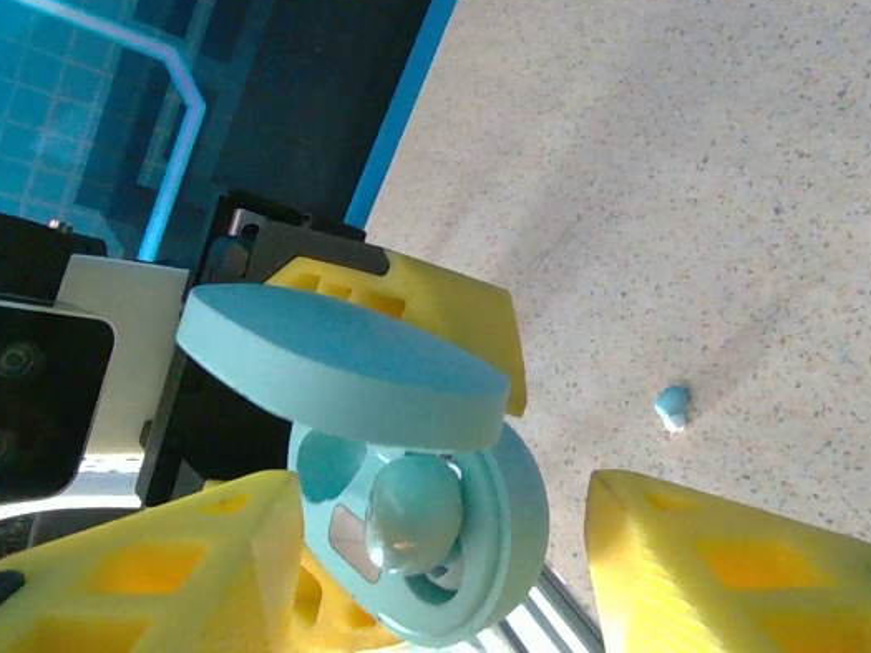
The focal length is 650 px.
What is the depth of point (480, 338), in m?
0.13
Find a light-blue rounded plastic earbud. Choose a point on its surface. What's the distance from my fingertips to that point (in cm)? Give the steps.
Where the fingertips would meet: pixel (443, 502), depth ~ 9.3 cm
Light-blue rounded plastic earbud: pixel (415, 512), depth ~ 9.6 cm
Forward = object depth - fingertip depth = 9.6 - 9.3 = 0.3 cm
Right of the fingertips ~ -0.4 cm
Down from the fingertips ~ 0.3 cm
Total distance = sqrt(forward**2 + right**2 + down**2) = sqrt(0.3**2 + (-0.4)**2 + 0.3**2) = 0.6 cm
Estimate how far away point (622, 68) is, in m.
0.51
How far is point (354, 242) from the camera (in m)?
0.14
